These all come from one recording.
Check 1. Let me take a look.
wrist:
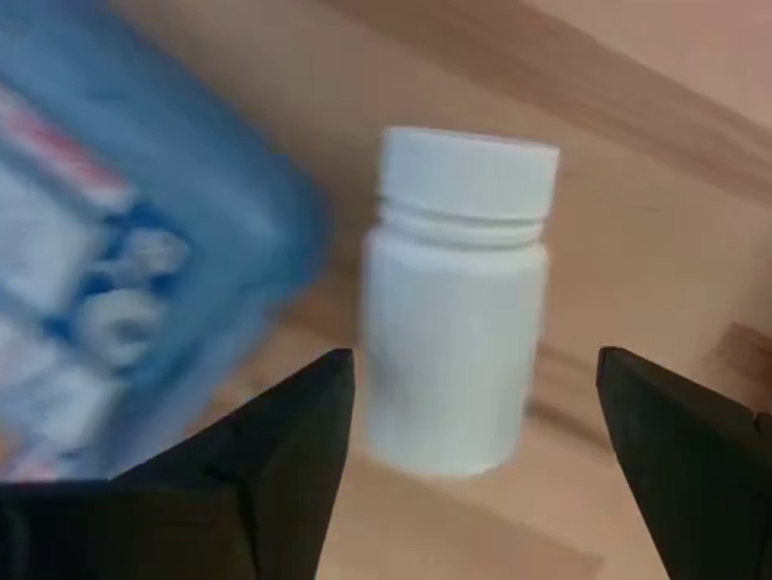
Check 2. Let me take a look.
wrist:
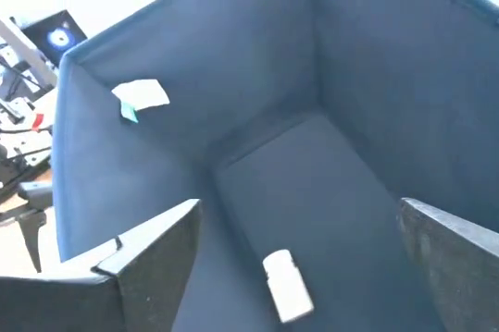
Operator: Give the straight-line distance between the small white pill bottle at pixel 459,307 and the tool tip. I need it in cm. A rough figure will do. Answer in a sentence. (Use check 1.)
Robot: The gap from the gripper tips to the small white pill bottle at pixel 459,307 is around 2cm.
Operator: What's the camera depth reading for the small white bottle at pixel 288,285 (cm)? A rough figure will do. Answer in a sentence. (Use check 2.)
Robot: Along the camera's viewing axis, the small white bottle at pixel 288,285 is 35cm out.
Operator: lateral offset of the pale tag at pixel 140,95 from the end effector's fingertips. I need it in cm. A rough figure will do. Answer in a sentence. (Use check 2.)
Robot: For the fingers to line up with the pale tag at pixel 140,95, the hand should shift 15cm to the left.
